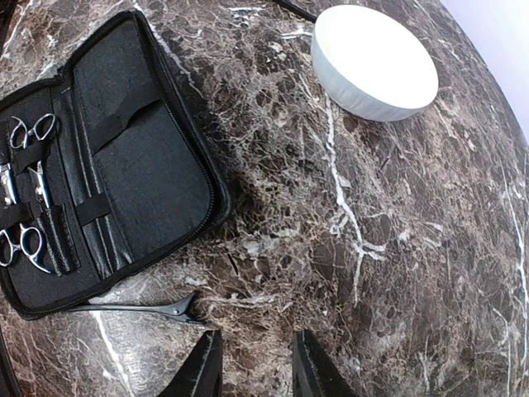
How far to go forward till I'm level with the strap located at x=145, y=94? 14.1 cm
How far to go forward till I'm level with the white round bowl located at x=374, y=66? 15.6 cm
How far to go forward till I'm level with the case located at x=136, y=184? 12.0 cm
Tell me if the tool tip is pointed at the case located at x=136, y=184 with no more than 3.8 cm of miss. Return a boolean. False
Gripper-to-strap located at x=145, y=94 alignment offset, please. 8.3 cm to the left, then 7.5 cm up
In the image, to point at the white round bowl, up or down for the end effector? Up
sideways offset the white round bowl vs gripper 9.0 cm to the right
